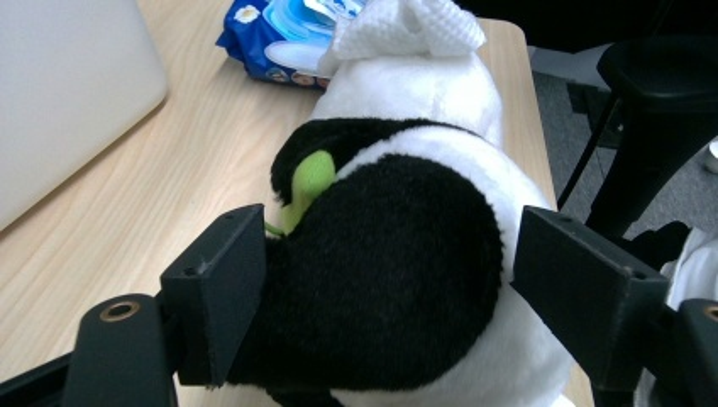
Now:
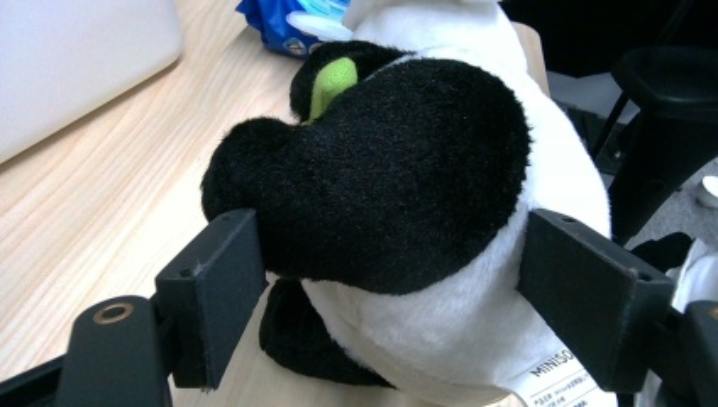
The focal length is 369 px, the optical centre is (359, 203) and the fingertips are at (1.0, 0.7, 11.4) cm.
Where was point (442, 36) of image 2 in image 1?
[416, 93]
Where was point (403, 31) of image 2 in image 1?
[379, 89]
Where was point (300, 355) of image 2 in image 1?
[302, 403]
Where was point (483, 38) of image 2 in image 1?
[456, 92]
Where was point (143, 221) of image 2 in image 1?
[145, 271]
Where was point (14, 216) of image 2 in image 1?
[24, 277]
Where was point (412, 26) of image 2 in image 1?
[386, 84]
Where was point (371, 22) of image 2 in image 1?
[346, 76]
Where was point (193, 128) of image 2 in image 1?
[185, 169]
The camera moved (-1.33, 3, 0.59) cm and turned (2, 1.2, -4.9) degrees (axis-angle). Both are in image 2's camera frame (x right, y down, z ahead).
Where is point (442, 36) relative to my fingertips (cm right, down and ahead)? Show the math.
In image 1: (416, 93)
Lens distortion: small
Without the rotation = (416, 93) rotated by (-2, -1.2, 4.9) degrees = (416, 112)
Shift in y = 112 − 36 = 76 px
Pixels from centre = 112 − 203 = -91 px
Depth = (focal length × move down − pixels from centre × move ahead) / shift = (369 × 3 − (-91) × 0.59) / 76 = (1107 − (-53.69)) / 76 = 1160.69 / 76 = 15.3 cm
Right of the camera = (x − centre x) × depth / focal length = (442 − 359) × 15.3 / 369 = 3.4 cm
Down from the camera = (y − centre y) × depth / focal length = (36 − 203) × 15.3 / 369 = -6.9 cm
From the fingertips = (right, down, depth) − fingertips = (3.4, -6.9, 15.3) − (1.0, 0.7, 11.4) = (2.4, -7.6, 3.9) cm
Between the fingers? no
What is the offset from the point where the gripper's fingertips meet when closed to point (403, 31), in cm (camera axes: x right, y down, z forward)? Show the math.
In image 1: (379, 89)
Lens distortion: small
Without the rotation = (379, 89) rotated by (-2, -1.2, 4.9) degrees = (380, 105)
Shift in y = 105 − 31 = 74 px
Pixels from centre = 105 − 203 = -98 px
Depth = (focal length × move down − pixels from centre × move ahead) / shift = (369 × 3 − (-98) × 0.59) / 74 = (1107 − (-57.82)) / 74 = 1164.82 / 74 = 15.7 cm
Right of the camera = (x − centre x) × depth / focal length = (403 − 359) × 15.7 / 369 = 1.9 cm
Down from the camera = (y − centre y) × depth / focal length = (31 − 203) × 15.7 / 369 = -7.3 cm
From the fingertips = (right, down, depth) − fingertips = (1.9, -7.3, 15.7) − (1.0, 0.7, 11.4) = (0.9, -8.0, 4.3) cm
Between the fingers? no
